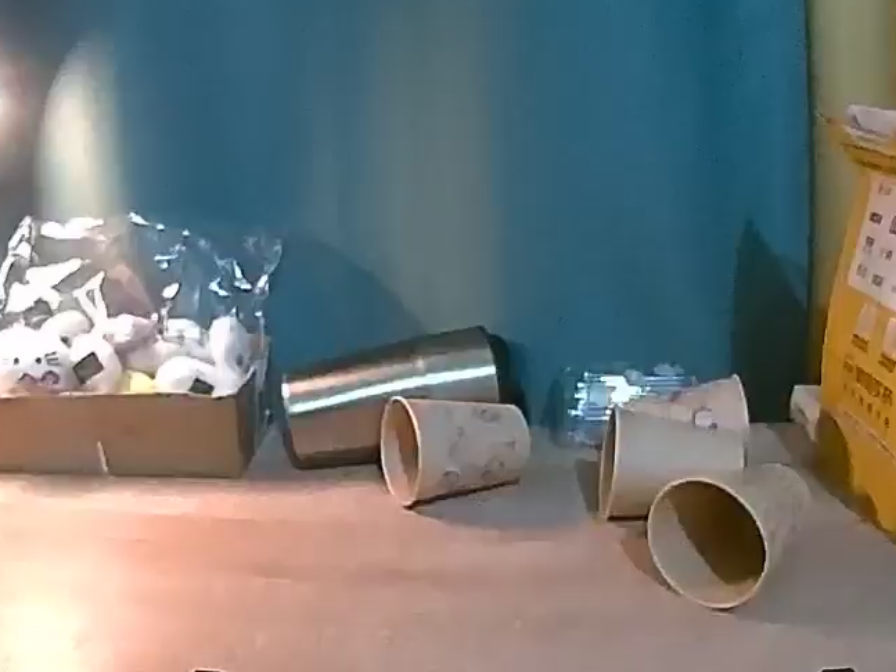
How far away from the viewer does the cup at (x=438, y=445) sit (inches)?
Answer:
20.9 in
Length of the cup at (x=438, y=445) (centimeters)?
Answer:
10.3 cm
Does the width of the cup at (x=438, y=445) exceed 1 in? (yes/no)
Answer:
yes
